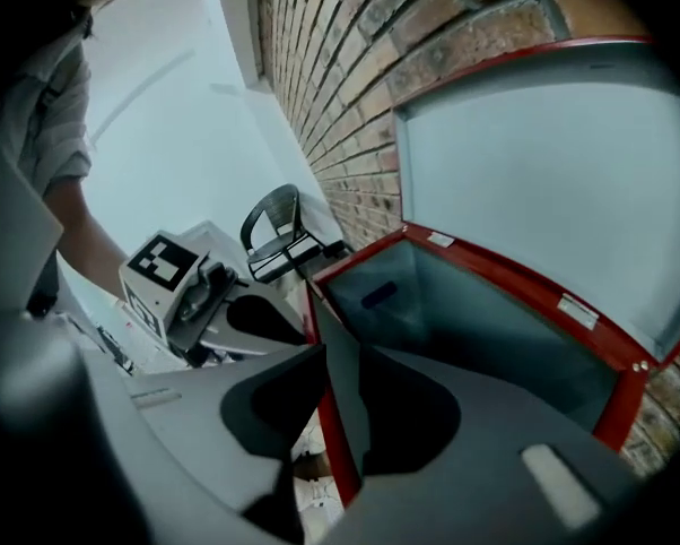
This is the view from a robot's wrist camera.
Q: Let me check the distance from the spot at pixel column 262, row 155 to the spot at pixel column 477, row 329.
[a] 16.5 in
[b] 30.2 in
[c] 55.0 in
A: c
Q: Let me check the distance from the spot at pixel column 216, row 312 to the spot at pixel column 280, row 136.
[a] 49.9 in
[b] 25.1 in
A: a
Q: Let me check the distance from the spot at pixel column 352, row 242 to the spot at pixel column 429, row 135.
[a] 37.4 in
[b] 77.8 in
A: a
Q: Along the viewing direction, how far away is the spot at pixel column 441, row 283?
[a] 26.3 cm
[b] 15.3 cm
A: a
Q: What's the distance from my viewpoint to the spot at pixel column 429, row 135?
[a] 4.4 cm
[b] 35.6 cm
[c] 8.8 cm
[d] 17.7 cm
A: d
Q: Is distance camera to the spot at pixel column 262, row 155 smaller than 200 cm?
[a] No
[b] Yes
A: b
